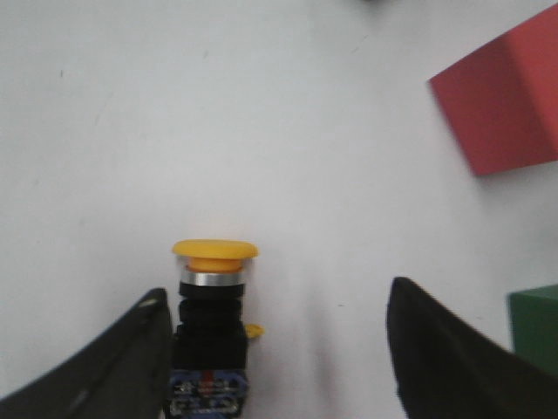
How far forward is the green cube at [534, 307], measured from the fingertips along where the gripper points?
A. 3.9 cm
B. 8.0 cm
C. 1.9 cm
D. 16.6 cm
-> B. 8.0 cm
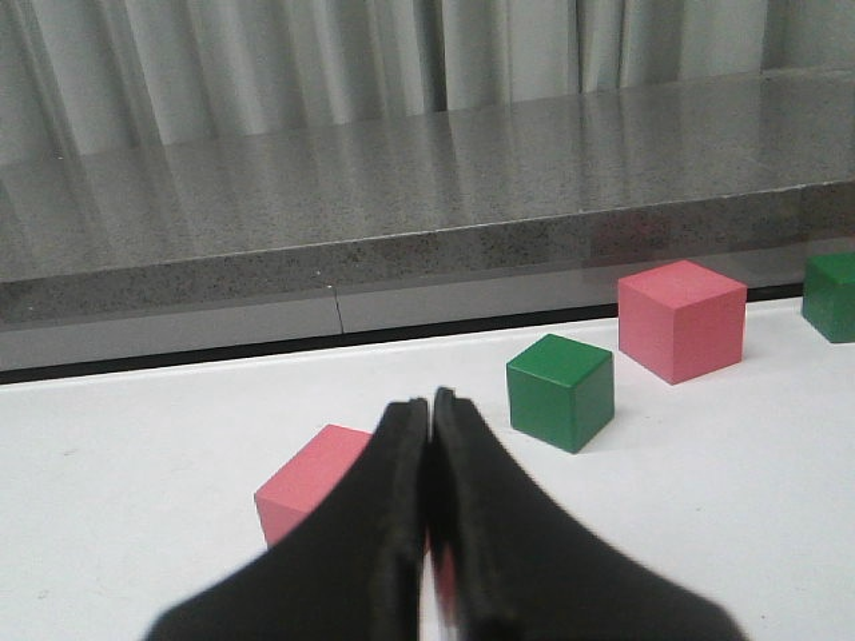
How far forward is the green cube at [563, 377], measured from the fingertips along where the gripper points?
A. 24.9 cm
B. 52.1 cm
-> A. 24.9 cm
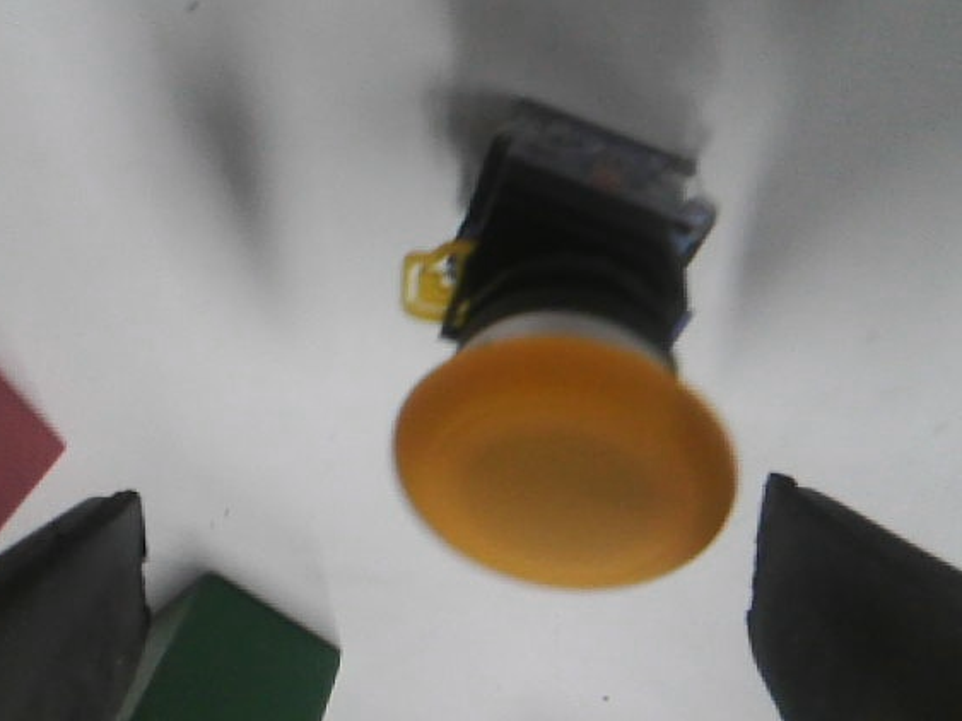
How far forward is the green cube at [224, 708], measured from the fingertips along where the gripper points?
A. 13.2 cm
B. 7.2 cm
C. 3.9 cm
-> B. 7.2 cm
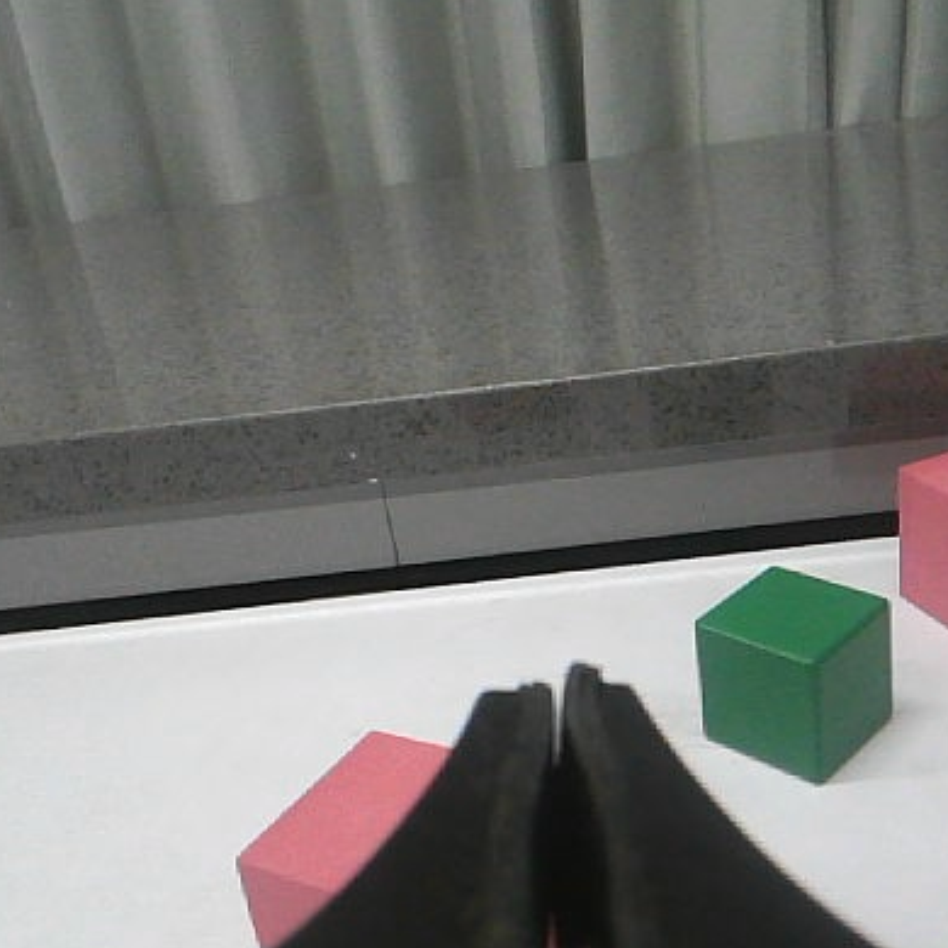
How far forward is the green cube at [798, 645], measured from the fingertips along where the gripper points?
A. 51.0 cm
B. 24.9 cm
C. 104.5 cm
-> B. 24.9 cm
